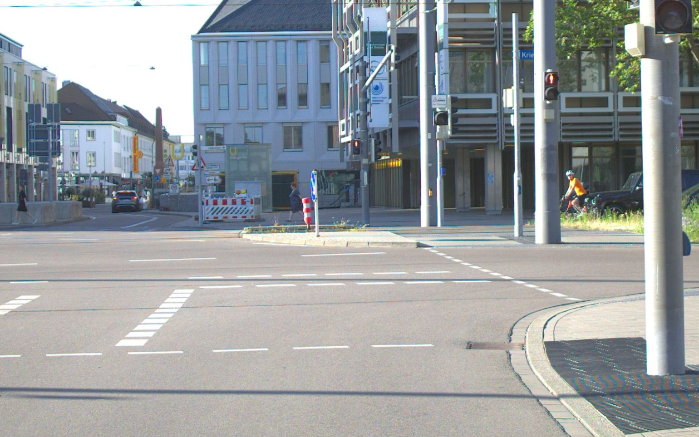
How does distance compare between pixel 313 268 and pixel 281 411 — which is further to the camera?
pixel 313 268

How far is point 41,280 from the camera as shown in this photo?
21974 mm

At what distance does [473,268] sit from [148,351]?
11084mm

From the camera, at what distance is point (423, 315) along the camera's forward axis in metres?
16.4

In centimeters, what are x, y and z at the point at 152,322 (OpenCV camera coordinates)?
(-202, 106, 1593)

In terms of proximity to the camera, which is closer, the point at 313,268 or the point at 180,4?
the point at 313,268

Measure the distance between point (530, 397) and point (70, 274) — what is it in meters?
13.9

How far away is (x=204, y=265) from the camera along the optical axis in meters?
24.9

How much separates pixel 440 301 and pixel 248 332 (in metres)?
4.00

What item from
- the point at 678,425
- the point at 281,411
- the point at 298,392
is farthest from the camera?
the point at 298,392

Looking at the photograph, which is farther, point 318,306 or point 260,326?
point 318,306

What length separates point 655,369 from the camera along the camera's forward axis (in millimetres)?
11757

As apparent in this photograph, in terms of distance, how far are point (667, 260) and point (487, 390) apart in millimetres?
15125

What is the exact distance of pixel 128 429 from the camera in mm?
9319

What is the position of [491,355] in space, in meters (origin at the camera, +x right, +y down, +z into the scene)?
(1.19, 1.14, 12.97)

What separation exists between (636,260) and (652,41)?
124ft

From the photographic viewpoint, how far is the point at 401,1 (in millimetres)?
69281

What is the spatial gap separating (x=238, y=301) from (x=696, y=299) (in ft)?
17.8

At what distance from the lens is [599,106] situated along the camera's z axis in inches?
2602

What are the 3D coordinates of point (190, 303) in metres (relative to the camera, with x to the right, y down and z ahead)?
(-1.87, 1.00, 18.35)

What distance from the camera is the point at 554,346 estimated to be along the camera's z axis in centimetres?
1368

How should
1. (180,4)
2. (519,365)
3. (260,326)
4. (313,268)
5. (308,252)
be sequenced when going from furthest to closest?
(180,4), (308,252), (313,268), (260,326), (519,365)

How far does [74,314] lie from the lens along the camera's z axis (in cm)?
1701
